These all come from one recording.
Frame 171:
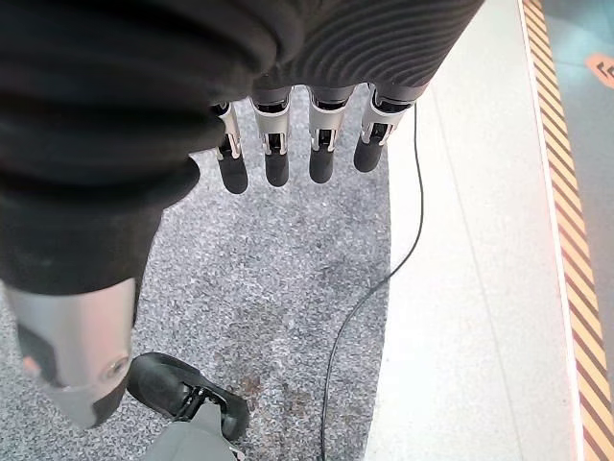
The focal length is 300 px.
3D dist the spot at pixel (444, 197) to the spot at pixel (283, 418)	58.6 centimeters
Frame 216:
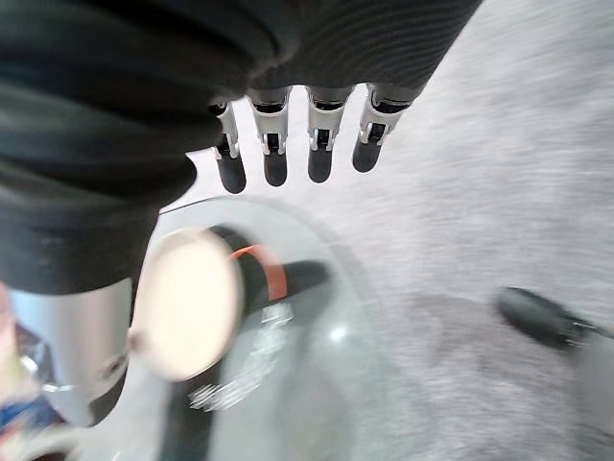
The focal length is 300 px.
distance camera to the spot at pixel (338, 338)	71.1 centimeters
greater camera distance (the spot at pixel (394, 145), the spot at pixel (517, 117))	the spot at pixel (394, 145)
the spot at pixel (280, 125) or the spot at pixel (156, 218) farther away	the spot at pixel (280, 125)
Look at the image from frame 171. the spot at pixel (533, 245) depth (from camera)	72.5 centimeters
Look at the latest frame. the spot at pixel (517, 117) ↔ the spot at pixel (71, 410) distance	78.8 centimeters
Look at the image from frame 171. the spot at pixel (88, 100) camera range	4.0 centimeters
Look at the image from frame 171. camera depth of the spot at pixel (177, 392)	43.6 centimeters
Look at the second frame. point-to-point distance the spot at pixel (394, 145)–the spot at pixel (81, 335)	76.9 centimeters
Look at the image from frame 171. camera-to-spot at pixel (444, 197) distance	72.1 centimeters
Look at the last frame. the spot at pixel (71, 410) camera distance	7.7 centimeters
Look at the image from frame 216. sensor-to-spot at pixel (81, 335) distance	5.9 centimeters
